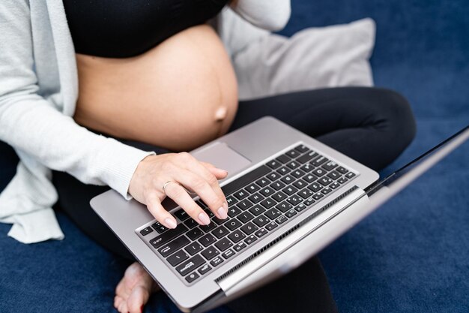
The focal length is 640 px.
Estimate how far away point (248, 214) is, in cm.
81.4
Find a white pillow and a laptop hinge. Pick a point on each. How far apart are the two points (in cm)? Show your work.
White pillow: pixel (306, 60), depth: about 130.6 cm
Laptop hinge: pixel (288, 240), depth: about 78.1 cm
Gap across the image: about 30.8 cm
Depth gap = 130.6 - 78.1 = 52.5 cm
Distance = sqrt(gap across the image^2 + depth gap^2) = sqrt(30.8^2 + 52.5^2) = 60.9 cm
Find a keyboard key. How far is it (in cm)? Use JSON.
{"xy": [245, 179], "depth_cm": 87.0}
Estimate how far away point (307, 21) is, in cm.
137.3
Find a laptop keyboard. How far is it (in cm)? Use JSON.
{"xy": [248, 211], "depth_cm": 81.9}
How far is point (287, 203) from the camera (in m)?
0.826
